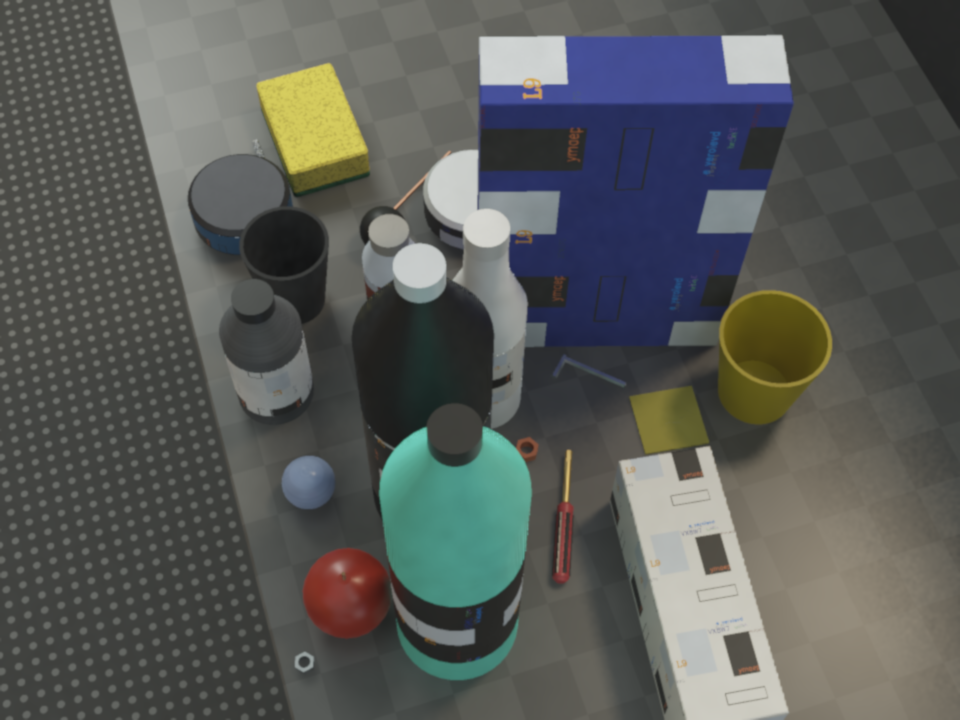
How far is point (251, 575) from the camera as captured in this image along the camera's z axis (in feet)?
5.828

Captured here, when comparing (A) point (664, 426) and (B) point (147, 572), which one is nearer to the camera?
(A) point (664, 426)

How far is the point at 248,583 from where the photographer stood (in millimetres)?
1771

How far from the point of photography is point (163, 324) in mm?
1961

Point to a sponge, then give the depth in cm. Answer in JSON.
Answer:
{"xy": [313, 130], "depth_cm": 117.2}

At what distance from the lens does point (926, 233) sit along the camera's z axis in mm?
1169

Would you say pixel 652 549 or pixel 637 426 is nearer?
pixel 652 549

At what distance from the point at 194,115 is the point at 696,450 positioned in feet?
1.814

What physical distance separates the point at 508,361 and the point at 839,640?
0.313 m

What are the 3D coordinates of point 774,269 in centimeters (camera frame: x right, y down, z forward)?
(24.7, -7.6, 115.0)

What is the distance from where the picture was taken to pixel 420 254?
0.780m

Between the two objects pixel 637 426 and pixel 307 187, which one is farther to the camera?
pixel 307 187

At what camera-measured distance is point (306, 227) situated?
1.085 meters

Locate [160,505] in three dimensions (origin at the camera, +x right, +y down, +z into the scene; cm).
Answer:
(-42.5, 19.3, 182.3)

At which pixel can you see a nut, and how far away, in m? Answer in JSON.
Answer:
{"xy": [529, 444], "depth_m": 1.063}

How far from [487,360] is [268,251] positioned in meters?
0.330

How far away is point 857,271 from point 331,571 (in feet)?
1.682

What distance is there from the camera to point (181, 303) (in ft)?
6.491

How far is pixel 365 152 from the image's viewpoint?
1163 millimetres
